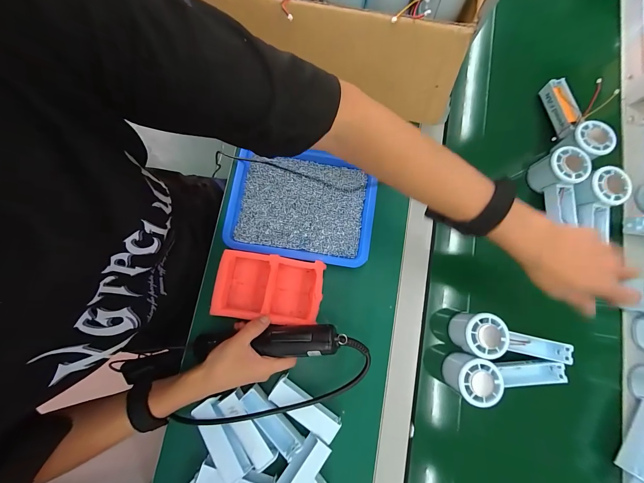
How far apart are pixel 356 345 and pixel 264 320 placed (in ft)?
0.404

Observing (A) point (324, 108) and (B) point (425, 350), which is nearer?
(A) point (324, 108)

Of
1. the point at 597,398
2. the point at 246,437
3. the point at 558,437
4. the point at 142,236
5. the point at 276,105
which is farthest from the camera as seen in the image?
the point at 558,437

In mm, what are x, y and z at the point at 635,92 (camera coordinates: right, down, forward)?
(539, -256, 484)

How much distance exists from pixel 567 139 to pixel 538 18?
49.6cm

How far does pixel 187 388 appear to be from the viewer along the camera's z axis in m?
0.342

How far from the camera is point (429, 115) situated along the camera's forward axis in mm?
371

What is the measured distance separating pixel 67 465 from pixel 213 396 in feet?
0.513

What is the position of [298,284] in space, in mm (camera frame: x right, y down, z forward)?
(-35, 63, 419)

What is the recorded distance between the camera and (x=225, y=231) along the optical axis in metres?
0.419

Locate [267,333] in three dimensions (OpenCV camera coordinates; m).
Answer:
(-0.073, 0.122, 0.374)

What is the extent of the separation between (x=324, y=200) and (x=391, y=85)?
0.593 ft

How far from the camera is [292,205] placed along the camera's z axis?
44.0cm

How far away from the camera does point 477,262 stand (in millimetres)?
558

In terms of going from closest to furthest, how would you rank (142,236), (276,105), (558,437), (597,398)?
1. (276,105)
2. (142,236)
3. (597,398)
4. (558,437)

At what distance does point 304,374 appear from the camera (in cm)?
41.0

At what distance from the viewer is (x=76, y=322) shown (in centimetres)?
27.9

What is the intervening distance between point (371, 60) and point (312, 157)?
0.152 m

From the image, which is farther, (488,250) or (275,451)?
(488,250)

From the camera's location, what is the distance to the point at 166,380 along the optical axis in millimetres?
359

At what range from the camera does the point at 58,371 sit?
0.259 meters

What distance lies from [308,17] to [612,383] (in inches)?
27.37
